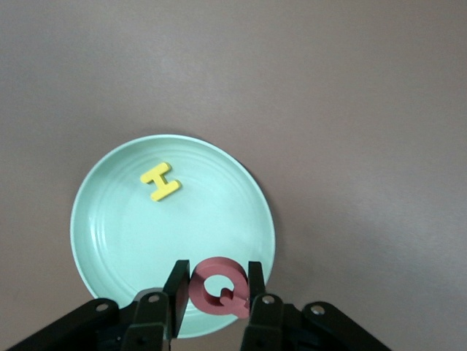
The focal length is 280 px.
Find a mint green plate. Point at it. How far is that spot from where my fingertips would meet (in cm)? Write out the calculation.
Where the fingertips would meet: at (218, 285), depth: about 16.4 cm
Mint green plate: at (130, 238), depth: about 29.5 cm
Forward = object depth - fingertip depth = 29.5 - 16.4 = 13.1 cm
Right of the fingertips: about -10.0 cm
Down from the fingertips: about 0.0 cm
Straight-line distance = sqrt(forward^2 + right^2 + down^2) = sqrt(13.1^2 + (-10.0)^2 + 0.0^2) = 16.5 cm
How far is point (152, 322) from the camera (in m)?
0.10
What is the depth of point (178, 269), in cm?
14.7
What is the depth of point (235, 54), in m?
0.27
